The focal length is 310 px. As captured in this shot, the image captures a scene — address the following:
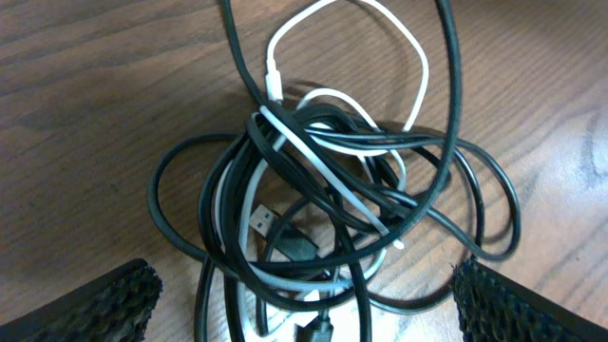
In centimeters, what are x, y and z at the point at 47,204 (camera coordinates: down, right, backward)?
(1.5, -11.9, -14.0)

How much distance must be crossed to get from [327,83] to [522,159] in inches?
5.89

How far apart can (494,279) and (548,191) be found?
0.188m

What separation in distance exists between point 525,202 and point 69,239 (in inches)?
10.65

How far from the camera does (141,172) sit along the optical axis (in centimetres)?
15.2

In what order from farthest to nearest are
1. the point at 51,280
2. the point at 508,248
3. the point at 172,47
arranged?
the point at 508,248 > the point at 172,47 > the point at 51,280

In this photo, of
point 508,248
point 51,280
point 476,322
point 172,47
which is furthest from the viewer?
point 508,248

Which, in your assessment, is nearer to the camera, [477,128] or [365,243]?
[365,243]

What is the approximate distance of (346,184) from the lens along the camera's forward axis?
12.9cm

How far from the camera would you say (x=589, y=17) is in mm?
250

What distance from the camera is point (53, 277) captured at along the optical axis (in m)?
0.137

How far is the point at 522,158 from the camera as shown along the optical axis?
0.706 feet

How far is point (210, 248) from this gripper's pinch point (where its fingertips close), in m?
0.033

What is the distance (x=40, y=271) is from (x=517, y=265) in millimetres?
268

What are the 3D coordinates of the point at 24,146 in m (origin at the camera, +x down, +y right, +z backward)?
(-0.011, -0.130, -0.140)

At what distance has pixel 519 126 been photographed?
8.59 inches

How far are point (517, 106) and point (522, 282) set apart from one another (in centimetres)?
12.2

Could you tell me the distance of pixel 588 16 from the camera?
9.85 inches

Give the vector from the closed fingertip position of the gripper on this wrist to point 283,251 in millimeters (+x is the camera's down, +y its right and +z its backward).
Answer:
(8, -11, -67)

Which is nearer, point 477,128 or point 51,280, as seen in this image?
point 51,280

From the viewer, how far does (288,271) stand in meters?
0.113

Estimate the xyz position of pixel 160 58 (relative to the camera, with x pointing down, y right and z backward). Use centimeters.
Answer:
(-5.9, -7.6, -16.0)

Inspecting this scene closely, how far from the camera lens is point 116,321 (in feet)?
0.253

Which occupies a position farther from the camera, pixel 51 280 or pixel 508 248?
pixel 508 248

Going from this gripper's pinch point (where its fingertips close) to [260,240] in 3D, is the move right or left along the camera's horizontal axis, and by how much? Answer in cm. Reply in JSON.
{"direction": "left", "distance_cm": 2.3}

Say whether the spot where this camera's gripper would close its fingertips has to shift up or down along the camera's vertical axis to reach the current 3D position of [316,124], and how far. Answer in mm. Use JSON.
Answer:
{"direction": "up", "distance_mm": 57}

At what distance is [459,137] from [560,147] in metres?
0.090
